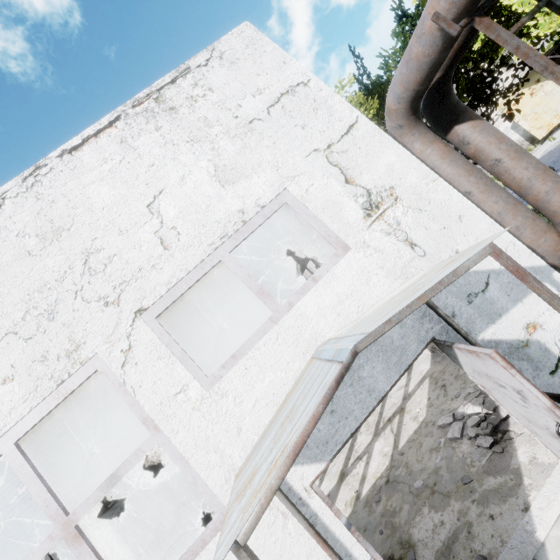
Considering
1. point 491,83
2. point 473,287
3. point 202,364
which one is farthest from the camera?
point 202,364

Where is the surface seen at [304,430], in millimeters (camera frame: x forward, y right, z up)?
(1957, 168, -1055)

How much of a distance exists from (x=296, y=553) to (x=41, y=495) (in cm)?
291

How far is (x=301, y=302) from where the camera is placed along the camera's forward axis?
3748mm

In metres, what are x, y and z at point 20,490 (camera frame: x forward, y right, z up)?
(11.83, -10.96, -8.89)

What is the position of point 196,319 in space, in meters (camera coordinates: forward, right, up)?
(12.80, -3.82, -1.82)

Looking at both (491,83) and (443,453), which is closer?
(443,453)

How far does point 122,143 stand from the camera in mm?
4230

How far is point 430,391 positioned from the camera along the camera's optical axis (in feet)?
23.3

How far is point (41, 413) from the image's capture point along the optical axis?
11.0 ft

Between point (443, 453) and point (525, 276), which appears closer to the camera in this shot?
point (525, 276)

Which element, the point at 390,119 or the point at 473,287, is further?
the point at 390,119

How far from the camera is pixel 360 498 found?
19.9 ft

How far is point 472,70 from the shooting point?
8.07m

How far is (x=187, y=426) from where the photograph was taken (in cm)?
333

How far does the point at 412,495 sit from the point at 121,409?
14.6 m

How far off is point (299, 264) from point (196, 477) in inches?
377

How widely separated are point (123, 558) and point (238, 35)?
13.1m

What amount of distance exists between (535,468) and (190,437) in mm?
4508

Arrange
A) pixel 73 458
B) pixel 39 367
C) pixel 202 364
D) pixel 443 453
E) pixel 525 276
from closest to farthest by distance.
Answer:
1. pixel 525 276
2. pixel 39 367
3. pixel 443 453
4. pixel 73 458
5. pixel 202 364

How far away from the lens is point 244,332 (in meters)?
21.5

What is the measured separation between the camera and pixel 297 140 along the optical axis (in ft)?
14.3

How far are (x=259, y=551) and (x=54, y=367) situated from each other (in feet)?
10.5
